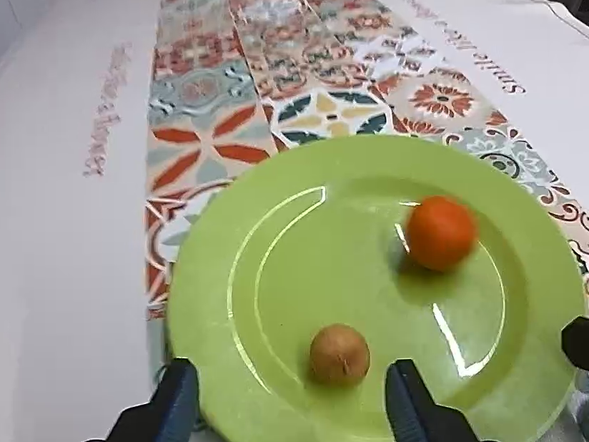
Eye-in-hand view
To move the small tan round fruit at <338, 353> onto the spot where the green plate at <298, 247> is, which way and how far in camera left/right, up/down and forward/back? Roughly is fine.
16 millimetres to the left; 46 millimetres up; 65 millimetres forward

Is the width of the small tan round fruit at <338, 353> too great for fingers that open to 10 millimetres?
yes

